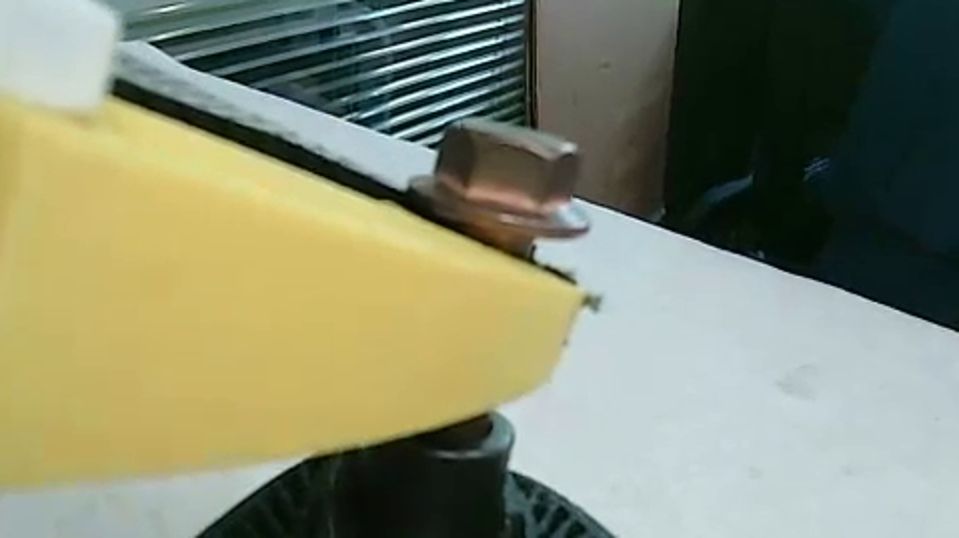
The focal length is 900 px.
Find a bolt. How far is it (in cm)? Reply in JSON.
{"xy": [501, 183], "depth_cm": 10.7}
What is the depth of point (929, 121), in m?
0.571
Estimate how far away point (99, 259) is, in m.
0.063
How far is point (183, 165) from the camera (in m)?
0.066
